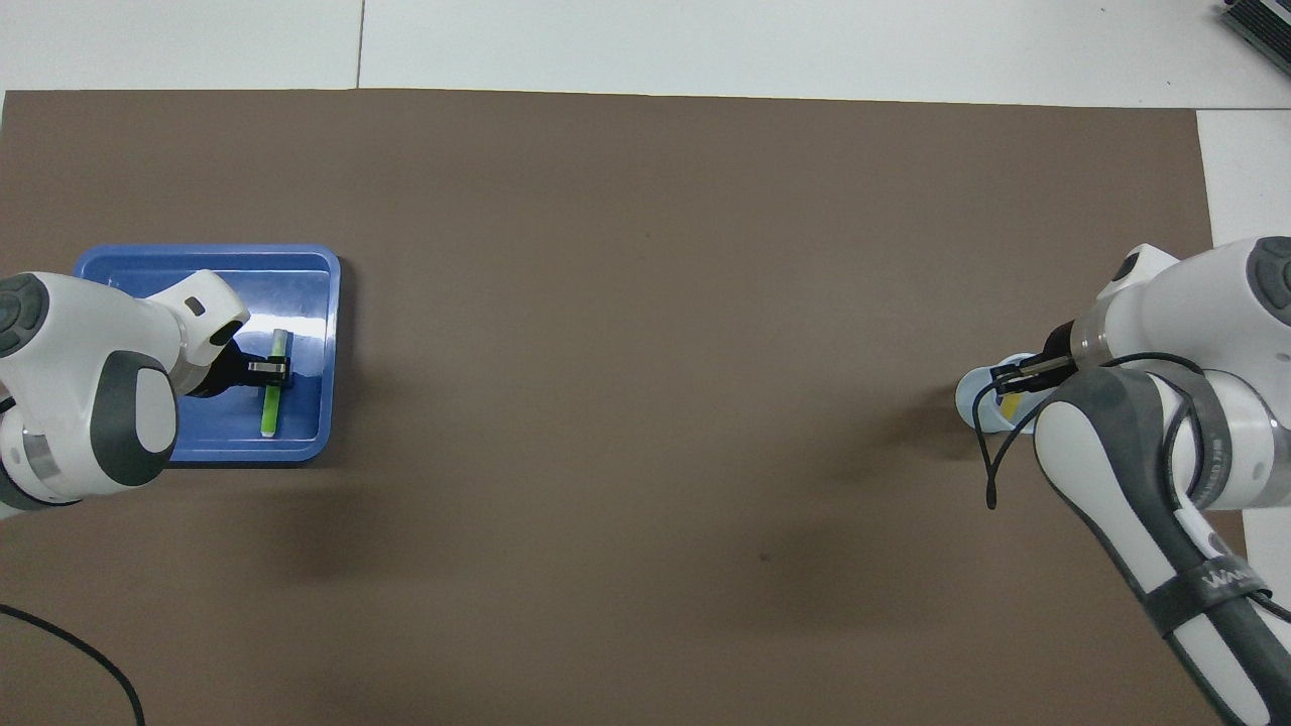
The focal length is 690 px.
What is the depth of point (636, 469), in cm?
86.1
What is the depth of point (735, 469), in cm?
86.3
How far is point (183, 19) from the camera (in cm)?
94.5
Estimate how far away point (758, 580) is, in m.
0.849
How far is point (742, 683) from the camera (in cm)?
82.4
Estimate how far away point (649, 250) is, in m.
0.903
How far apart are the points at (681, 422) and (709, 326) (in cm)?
13.0
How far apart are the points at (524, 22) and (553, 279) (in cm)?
36.4
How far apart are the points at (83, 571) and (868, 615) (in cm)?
94.8
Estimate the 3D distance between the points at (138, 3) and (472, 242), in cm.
58.0
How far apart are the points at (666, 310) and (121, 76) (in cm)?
80.7
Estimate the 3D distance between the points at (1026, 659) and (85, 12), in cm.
149.4
